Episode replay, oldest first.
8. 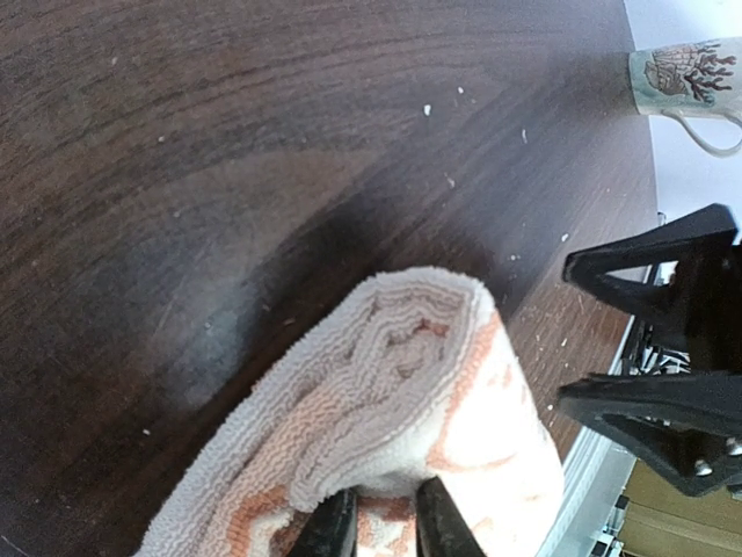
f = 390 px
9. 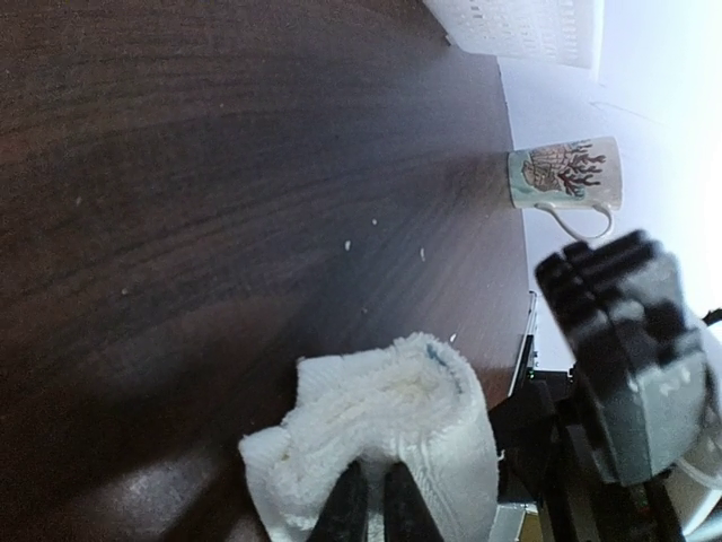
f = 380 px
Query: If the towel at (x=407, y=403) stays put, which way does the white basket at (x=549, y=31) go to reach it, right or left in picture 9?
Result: left
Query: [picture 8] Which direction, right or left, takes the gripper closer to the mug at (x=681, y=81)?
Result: right
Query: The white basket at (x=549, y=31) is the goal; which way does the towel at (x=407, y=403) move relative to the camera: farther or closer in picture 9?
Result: farther
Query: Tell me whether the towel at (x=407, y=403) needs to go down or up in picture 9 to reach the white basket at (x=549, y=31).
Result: up
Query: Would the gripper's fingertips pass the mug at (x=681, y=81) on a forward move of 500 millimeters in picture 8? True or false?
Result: true
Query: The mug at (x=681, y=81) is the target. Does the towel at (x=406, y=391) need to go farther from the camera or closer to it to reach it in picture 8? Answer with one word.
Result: farther
